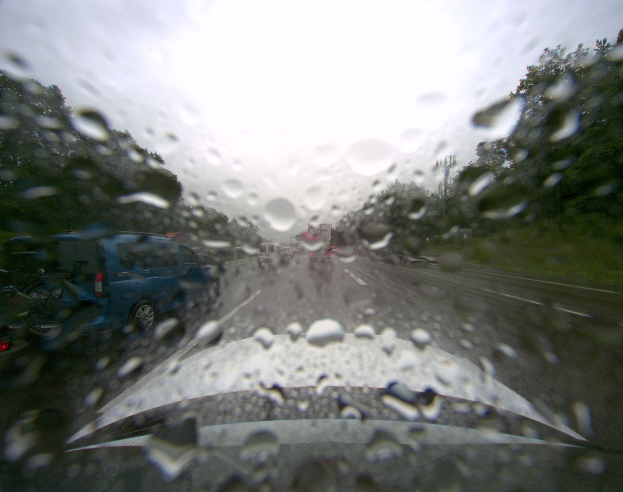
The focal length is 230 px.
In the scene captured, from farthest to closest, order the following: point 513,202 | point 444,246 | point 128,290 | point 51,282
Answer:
point 444,246 > point 513,202 > point 128,290 > point 51,282

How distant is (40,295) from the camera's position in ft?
9.63

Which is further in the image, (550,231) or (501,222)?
(501,222)

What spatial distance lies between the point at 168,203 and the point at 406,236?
70.1m

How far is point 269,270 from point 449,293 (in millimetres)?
14139

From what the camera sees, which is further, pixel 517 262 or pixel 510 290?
pixel 517 262

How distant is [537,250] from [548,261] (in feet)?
6.88

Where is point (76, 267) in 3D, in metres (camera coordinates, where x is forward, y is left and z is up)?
(3.01, 3.10, -0.29)

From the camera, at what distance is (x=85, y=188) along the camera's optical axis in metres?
41.6

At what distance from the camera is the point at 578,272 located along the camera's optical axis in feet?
36.3

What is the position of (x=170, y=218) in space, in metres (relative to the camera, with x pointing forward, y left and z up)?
(72.04, 44.98, 8.12)

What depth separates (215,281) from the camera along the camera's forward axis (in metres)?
6.83

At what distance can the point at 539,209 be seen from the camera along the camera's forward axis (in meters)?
25.5

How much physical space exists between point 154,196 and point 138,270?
57.8 m

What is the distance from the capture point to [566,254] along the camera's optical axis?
13510 mm

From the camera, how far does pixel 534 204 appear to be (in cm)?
2277

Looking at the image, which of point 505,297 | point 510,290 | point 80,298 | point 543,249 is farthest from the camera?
point 543,249

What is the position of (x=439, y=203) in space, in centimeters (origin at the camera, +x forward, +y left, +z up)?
(6344, -3366, 1112)

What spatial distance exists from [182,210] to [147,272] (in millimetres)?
85358

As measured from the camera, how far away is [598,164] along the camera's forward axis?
14.0m

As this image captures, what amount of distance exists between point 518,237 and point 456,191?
57169 mm

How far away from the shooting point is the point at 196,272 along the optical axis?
19.0ft

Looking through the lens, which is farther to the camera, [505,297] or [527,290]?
[527,290]
